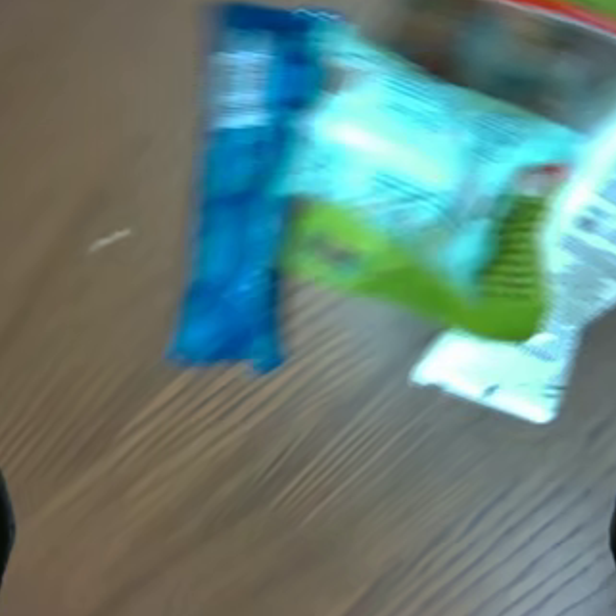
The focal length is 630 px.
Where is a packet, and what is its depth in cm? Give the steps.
Position in the image: (265, 75)
Edge pixels: (226, 360), (272, 8)
Size in the image = √((272 - 226)² + (360 - 8)²) = 355 px
True size ≈ 18.5 cm
Distance from the camera = focal length × true size / size in the image = 630 × 18.5 / 355 = 32.8 cm
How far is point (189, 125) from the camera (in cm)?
35.2
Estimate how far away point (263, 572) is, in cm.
37.6
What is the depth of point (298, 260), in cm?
33.4
